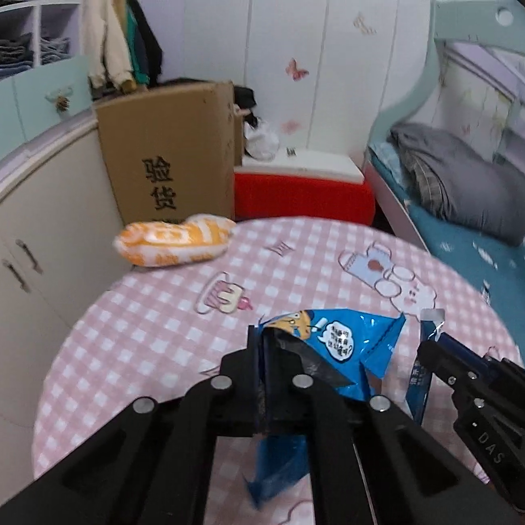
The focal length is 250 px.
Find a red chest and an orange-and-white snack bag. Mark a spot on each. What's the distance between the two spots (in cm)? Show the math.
Red chest: at (304, 194), depth ≈ 120.4 cm
Orange-and-white snack bag: at (174, 244), depth ≈ 24.2 cm
Gap across the image ≈ 48.3 cm
Depth gap = 120.4 − 24.2 = 96.2 cm
Straight-line distance = √(gap across the image² + depth gap²) = √(48.3² + 96.2²) = 107.6 cm
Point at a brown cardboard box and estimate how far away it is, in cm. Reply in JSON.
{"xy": [171, 161], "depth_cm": 75.7}
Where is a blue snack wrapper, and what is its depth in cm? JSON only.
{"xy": [340, 347], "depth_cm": 10.5}
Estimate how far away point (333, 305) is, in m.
0.242
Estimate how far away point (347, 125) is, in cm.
124.6
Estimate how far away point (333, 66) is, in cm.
97.6
